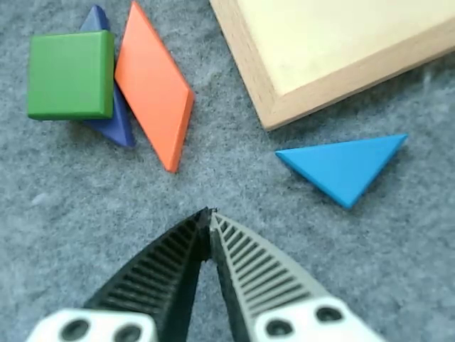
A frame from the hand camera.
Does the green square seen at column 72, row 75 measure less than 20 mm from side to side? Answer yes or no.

no

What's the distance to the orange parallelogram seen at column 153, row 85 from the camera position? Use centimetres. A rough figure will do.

roughly 13 cm

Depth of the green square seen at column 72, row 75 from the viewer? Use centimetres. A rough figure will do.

roughly 13 cm

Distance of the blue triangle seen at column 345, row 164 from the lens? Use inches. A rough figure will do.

roughly 4 in

